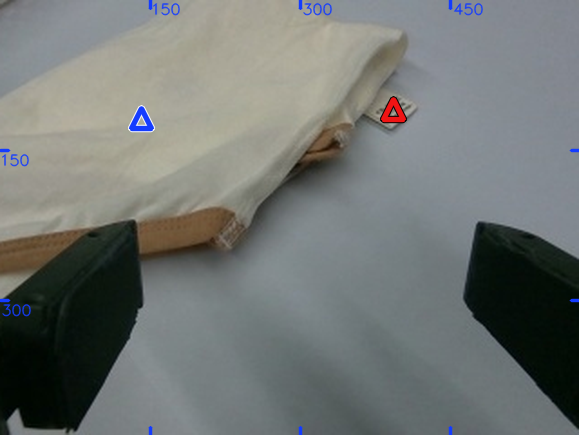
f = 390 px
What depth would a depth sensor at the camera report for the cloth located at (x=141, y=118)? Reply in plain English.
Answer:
The distance from the camera to the cloth located at (x=141, y=118) comes out to 198 mm.
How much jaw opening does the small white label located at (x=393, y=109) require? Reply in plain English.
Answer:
The small white label located at (x=393, y=109) has a width of 16 mm.
